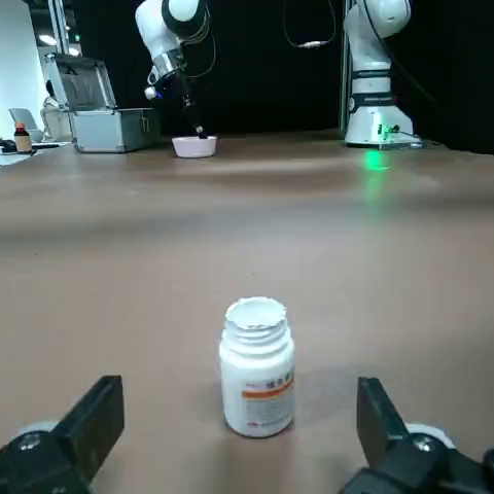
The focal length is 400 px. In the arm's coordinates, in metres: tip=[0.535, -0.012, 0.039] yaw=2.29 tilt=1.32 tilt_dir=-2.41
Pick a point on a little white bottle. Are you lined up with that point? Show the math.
Little white bottle: at (258, 366)
Spot straight below the gripper: (249, 456)
Error right in the picture ≈ 0.006 m
Error up in the picture ≈ 0.010 m
Picture right, in the arm's axes = (cos(yaw), sin(yaw)) = (cos(2.29), sin(2.29)) = (-0.659, 0.752)
Picture up, in the arm's axes = (-sin(yaw), cos(yaw)) = (-0.752, -0.659)
Move = error right × picture right + error up × picture up = 0.006 × (-0.659, 0.752) + 0.010 × (-0.752, -0.659) = (-0.011, -0.002) m
Goal = tip + move = (0.535, -0.012) + (-0.011, -0.002) = (0.524, -0.014) m
Length of the move = √((-0.011)² + (-0.002)²) = 0.011 m
Lined up (within 0.02 m)? 0.011 < 0.02, so yes
